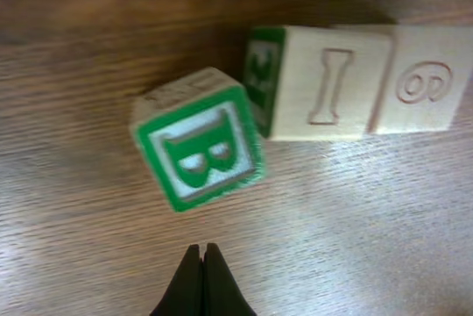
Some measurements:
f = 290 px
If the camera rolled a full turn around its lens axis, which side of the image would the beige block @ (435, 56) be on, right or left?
Right.
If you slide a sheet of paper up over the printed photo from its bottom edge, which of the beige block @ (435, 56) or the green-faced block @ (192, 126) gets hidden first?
The green-faced block.
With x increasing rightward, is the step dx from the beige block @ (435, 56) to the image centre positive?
No.
